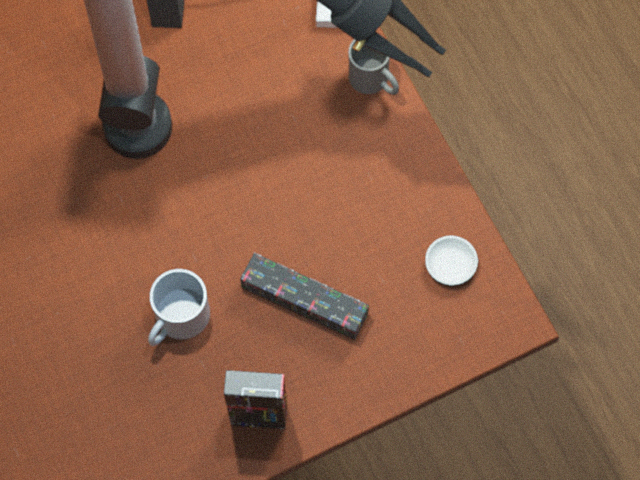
the box near (304, 296) depth: 2.65 meters
camera proximity the mug near (370, 71) vs the surface at (416, 53): The mug near (370, 71)
the bowl near (451, 260) z-depth: 2.71 meters
viewer distance to the surface at (340, 215): 2.75 meters
camera-to-surface at (483, 362) distance: 2.66 meters
the surface at (300, 138) camera range: 2.80 meters
point-to-point distance the surface at (340, 215)–the bowl near (451, 260): 0.19 meters
